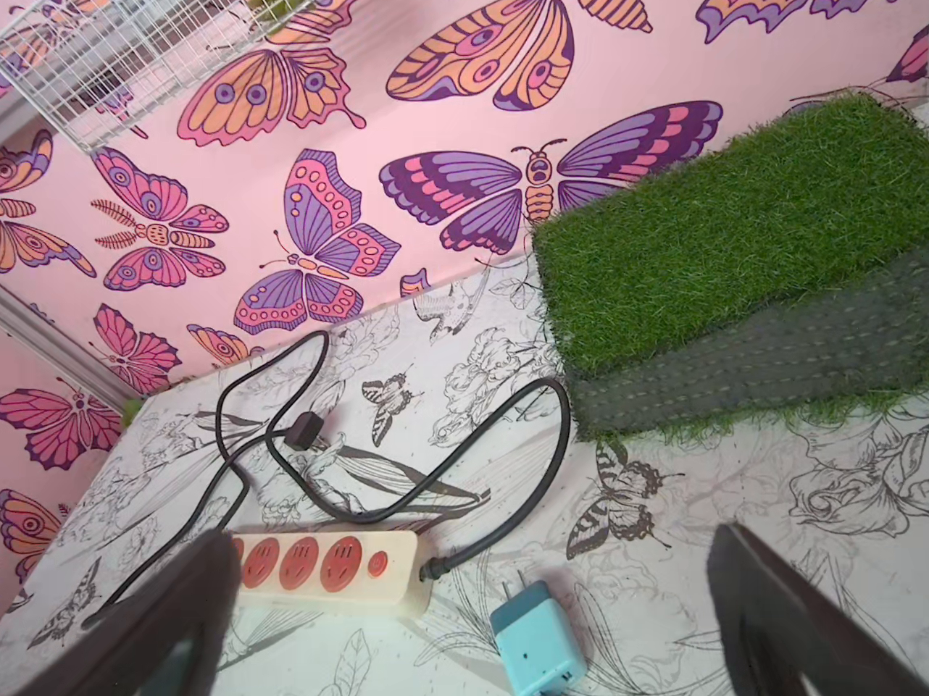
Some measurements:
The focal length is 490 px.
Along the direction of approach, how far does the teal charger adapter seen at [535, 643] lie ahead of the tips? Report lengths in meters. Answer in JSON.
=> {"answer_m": 0.100}
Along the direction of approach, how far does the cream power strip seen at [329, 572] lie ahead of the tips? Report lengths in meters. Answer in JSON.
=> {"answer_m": 0.176}
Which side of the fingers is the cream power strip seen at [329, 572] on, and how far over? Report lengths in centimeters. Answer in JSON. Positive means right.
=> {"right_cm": -11.0}
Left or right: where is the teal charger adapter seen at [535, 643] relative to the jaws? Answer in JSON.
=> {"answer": "right"}
